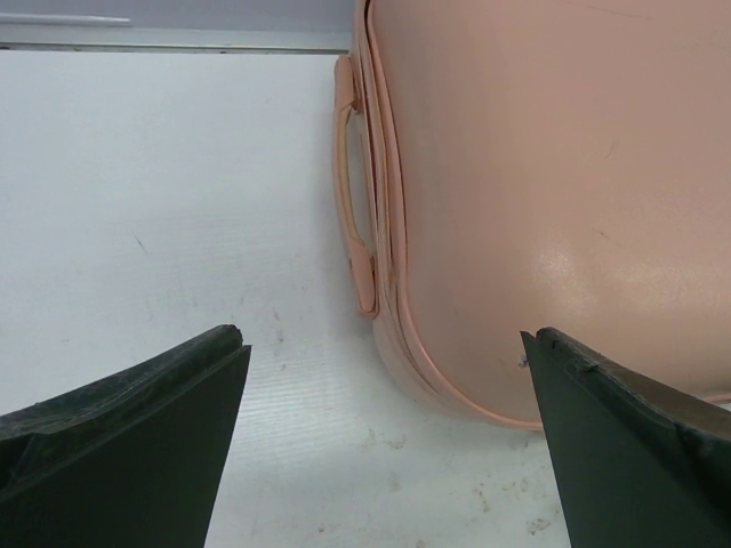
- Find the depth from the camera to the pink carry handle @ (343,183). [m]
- 0.371m
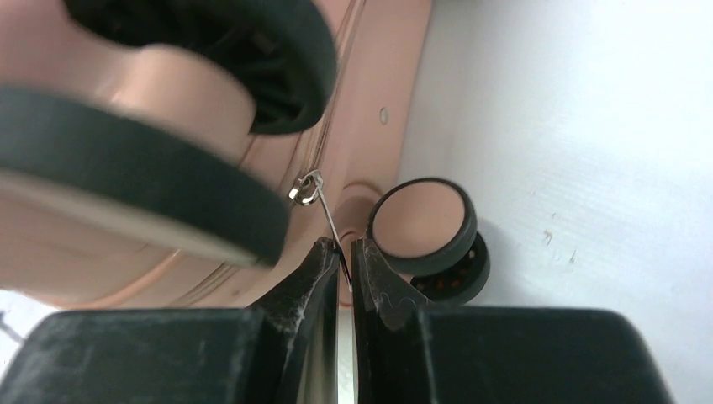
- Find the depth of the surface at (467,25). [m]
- 0.292m
